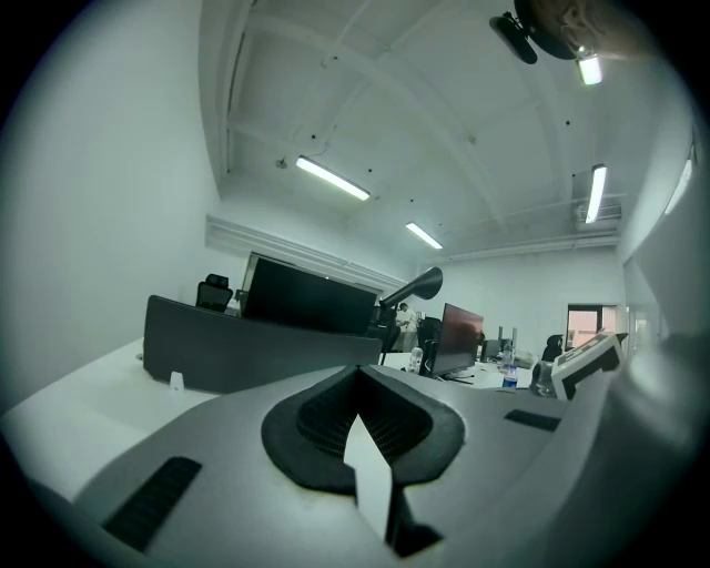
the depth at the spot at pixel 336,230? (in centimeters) It's 363.2 cm away.
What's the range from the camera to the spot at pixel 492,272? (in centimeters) Estimated at 320.0 cm.
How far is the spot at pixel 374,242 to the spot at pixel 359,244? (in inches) That's roughly 17.1 in.
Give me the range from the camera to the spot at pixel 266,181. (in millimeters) About 2888 mm.
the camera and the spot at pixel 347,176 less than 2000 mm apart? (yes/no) No.
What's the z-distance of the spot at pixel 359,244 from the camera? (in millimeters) Its depth is about 3915 mm.
